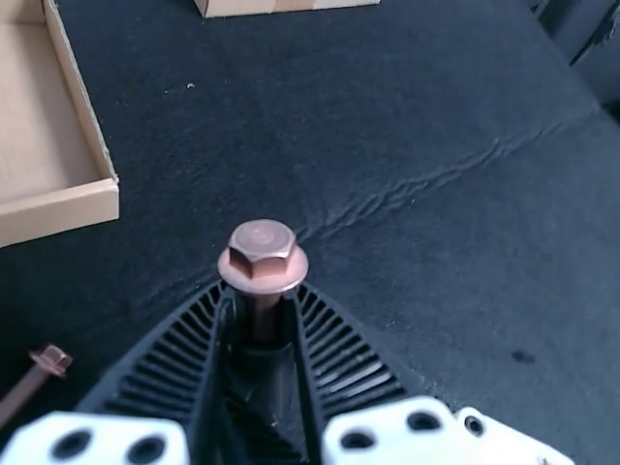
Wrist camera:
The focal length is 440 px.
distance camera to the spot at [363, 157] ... 303 mm.
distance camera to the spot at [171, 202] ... 255 mm.
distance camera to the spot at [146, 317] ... 229 mm.
